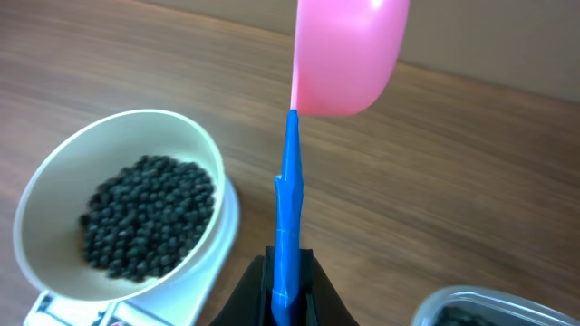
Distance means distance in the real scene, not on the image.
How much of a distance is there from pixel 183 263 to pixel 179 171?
10.8 cm

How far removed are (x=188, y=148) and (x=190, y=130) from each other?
31 millimetres

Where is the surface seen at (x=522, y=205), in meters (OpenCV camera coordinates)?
(0.257, 0.047, 0.317)

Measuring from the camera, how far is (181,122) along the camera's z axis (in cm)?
26.9

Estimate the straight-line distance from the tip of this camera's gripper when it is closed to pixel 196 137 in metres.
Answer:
0.203

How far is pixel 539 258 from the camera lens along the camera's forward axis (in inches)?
11.47

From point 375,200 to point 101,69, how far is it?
45.0 cm

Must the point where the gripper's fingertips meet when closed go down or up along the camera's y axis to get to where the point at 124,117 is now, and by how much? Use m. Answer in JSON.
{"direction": "up", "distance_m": 0.078}

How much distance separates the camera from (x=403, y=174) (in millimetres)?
342

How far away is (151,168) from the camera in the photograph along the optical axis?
298 mm

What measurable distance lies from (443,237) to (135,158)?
33.6cm

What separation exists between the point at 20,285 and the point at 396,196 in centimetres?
41.6

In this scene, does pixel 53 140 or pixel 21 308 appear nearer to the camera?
pixel 21 308

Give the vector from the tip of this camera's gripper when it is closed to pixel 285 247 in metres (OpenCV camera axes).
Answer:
(0.000, -0.015, -0.026)

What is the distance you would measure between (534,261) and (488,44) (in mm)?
252

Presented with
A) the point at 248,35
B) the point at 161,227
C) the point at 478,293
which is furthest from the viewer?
the point at 248,35

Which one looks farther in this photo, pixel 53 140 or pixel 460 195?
pixel 53 140

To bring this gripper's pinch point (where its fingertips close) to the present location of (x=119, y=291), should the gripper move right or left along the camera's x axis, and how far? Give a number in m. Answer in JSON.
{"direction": "left", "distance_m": 0.140}

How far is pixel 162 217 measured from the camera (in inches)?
10.88

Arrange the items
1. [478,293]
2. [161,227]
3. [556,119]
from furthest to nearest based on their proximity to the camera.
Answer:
1. [556,119]
2. [161,227]
3. [478,293]

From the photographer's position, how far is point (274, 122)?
15.20 inches

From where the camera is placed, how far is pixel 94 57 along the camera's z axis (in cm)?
46.7

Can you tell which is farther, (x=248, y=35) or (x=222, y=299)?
(x=248, y=35)

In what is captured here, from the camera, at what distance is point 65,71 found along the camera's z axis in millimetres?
457

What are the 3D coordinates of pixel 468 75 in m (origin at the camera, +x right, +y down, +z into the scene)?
(0.251, -0.120, 0.404)

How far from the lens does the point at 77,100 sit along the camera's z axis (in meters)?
0.425

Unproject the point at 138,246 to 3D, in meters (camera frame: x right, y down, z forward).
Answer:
(-0.134, 0.076, 0.263)
